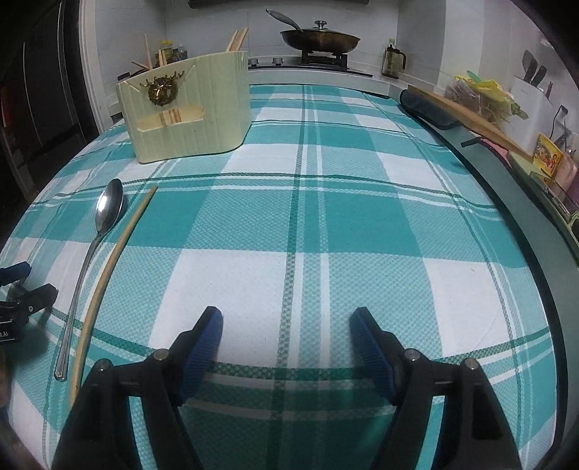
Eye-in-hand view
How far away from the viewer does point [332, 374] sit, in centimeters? 9.9
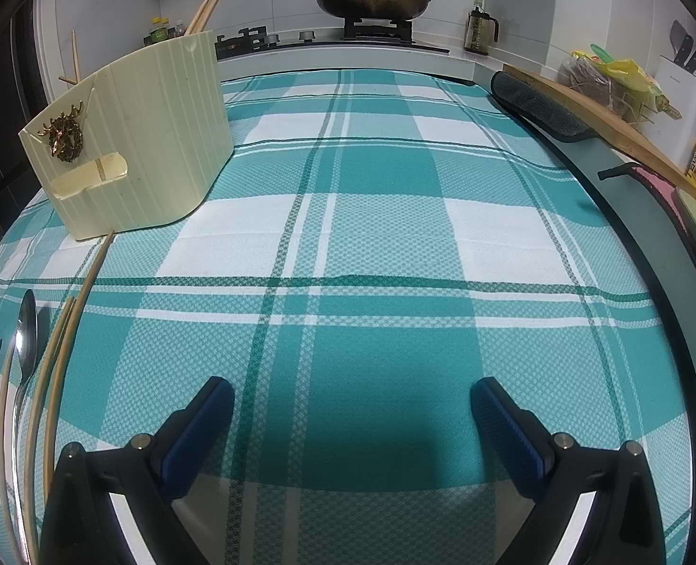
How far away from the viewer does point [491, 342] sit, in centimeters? 11.8
